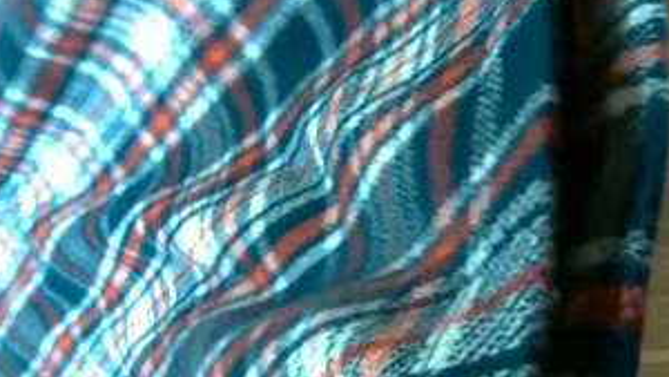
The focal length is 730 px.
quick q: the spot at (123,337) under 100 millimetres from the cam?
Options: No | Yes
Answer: No
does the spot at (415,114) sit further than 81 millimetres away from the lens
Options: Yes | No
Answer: Yes
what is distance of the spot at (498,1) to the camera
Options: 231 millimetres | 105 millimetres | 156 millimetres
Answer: 156 millimetres
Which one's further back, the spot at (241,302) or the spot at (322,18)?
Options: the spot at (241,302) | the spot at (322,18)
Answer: the spot at (241,302)
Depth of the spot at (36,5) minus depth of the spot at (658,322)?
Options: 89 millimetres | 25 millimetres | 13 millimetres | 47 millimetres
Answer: 89 millimetres
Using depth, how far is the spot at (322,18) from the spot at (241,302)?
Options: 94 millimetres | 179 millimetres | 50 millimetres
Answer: 94 millimetres
